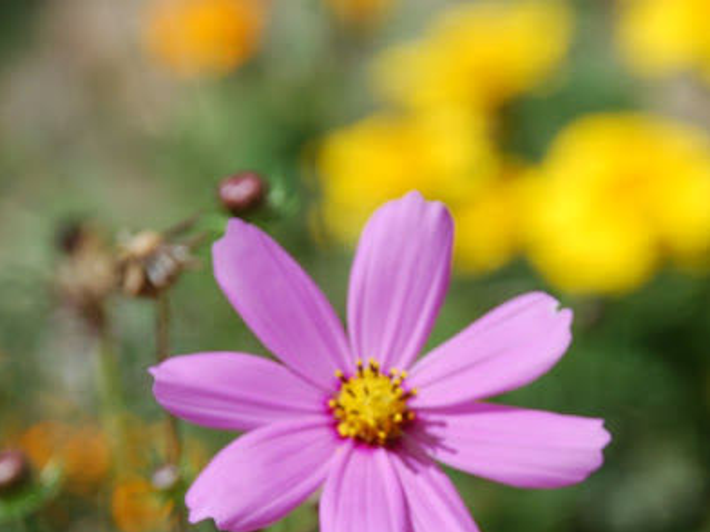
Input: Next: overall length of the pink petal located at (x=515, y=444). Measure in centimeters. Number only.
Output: 2.9
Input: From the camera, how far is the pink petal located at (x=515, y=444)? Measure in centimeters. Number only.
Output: 26.8
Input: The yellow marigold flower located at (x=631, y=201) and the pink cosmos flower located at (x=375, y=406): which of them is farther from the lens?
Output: yellow marigold flower
